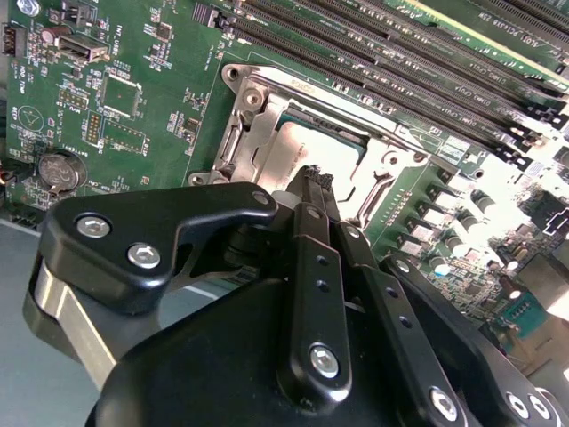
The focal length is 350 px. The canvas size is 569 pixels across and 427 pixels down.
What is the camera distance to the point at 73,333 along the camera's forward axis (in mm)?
72

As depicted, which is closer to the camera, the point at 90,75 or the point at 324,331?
the point at 324,331

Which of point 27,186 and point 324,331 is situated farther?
point 27,186

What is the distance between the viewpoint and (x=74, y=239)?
69 millimetres

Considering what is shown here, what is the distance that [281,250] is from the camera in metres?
0.110

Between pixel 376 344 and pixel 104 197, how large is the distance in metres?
0.073

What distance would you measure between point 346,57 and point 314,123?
1.21 inches

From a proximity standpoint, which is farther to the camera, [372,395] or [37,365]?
[37,365]

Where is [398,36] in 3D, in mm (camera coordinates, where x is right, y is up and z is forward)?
(47, 71, 142)

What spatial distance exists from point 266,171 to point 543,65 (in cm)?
12.8

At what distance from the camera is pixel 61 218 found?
2.83 inches

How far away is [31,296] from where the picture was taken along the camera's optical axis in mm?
79

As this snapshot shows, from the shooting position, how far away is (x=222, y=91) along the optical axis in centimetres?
16.1

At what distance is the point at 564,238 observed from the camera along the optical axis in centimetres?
18.9

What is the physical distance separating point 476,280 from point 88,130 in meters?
0.228

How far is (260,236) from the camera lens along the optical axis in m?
0.111

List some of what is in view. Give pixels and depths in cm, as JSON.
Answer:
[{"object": "cpu", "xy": [307, 147], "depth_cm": 16.3}]

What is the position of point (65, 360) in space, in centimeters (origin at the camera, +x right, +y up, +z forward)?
(-9.4, -6.4, 15.0)
